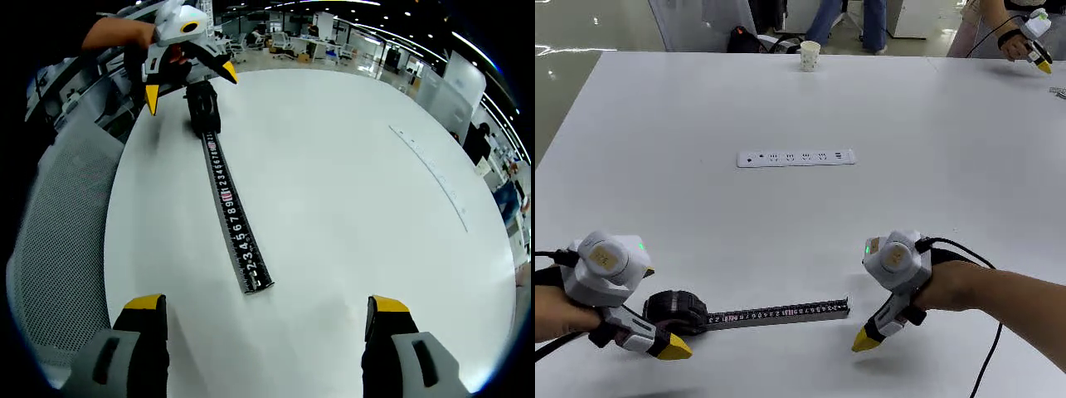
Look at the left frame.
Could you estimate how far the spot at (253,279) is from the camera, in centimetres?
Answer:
Looks like 14.8 centimetres.
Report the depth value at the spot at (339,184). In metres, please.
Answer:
Roughly 0.204 metres from the viewpoint.
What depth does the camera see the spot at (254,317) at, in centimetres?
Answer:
Looks like 13.5 centimetres.
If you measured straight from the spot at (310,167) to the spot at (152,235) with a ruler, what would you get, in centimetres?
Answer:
My estimate is 21.5 centimetres.
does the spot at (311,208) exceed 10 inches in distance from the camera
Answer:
no
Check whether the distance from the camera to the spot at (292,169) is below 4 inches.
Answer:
no
